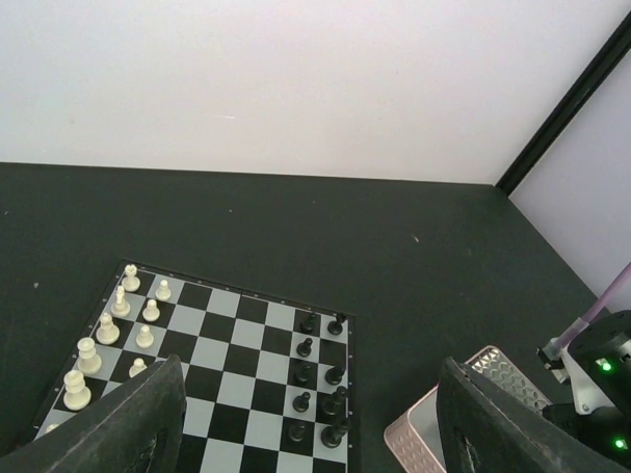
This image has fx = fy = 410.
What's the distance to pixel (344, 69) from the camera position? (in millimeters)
591 millimeters
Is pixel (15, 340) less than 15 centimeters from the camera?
nope
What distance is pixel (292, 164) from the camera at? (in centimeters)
69.0 centimeters
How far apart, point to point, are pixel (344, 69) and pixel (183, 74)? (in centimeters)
22.5 centimeters
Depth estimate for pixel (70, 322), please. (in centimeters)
39.1 centimeters
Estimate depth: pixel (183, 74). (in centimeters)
52.3 centimeters
